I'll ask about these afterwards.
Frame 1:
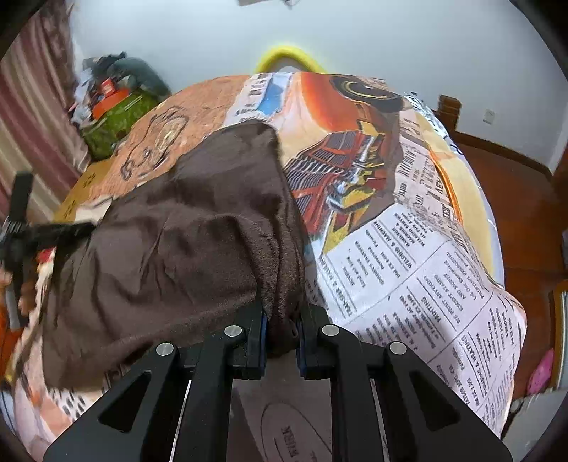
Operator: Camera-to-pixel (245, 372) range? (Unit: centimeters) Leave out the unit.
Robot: 6.3
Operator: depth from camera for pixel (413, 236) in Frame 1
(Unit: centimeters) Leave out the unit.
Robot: 11.7
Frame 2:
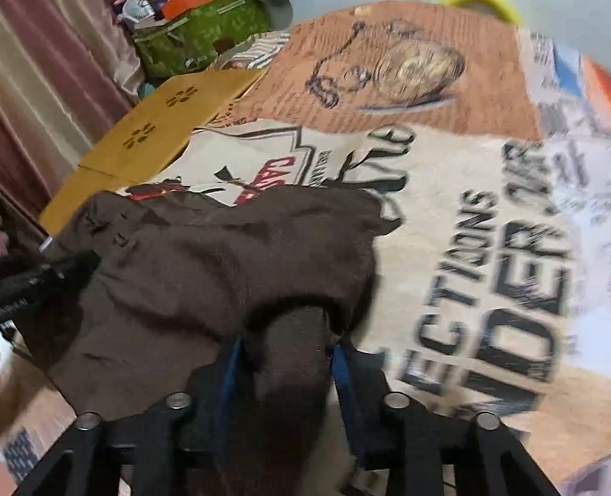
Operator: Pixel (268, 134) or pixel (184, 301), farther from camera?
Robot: pixel (268, 134)
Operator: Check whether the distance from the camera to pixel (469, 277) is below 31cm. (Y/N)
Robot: Y.
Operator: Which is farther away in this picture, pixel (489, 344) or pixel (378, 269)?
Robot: pixel (378, 269)
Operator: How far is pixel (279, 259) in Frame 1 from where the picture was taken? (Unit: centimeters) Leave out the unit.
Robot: 12.7
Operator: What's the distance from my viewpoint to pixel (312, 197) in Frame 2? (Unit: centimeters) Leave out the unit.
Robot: 17.4
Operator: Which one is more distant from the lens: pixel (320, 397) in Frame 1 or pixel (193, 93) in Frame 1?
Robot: pixel (193, 93) in Frame 1
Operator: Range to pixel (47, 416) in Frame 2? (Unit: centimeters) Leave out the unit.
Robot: 13.7
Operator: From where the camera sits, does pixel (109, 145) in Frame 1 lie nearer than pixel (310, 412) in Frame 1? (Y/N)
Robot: N.
